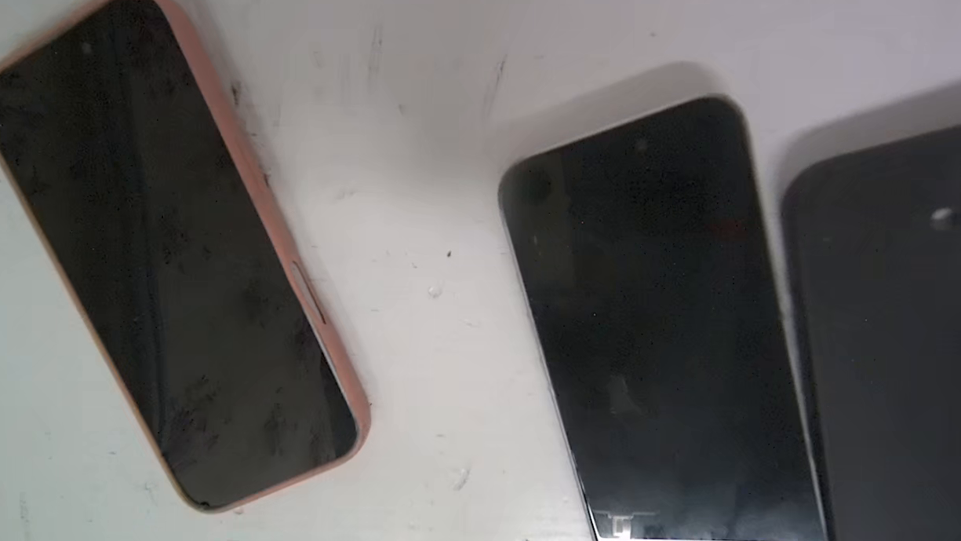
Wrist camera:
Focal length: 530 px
How much distance separates the camera from the salmon phone case?
16.5 centimetres.

For a 18 centimetres opening, is the salmon phone case narrow enough?
Yes.

